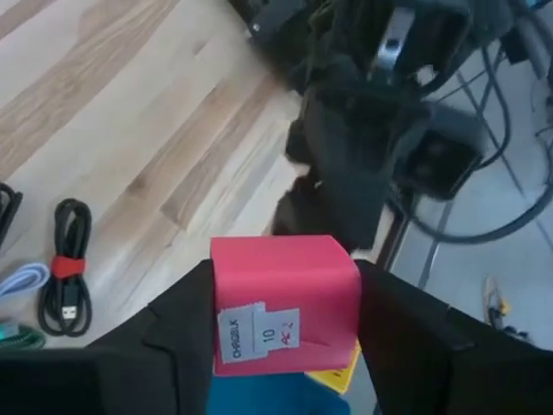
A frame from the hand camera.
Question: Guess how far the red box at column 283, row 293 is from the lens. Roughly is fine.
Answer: Roughly 4 inches.

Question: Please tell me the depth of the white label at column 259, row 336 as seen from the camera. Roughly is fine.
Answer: Depth: 4 inches.

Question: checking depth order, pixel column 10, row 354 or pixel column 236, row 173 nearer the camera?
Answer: Pixel column 10, row 354, it seems.

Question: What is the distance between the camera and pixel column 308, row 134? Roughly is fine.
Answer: That's 8 inches.

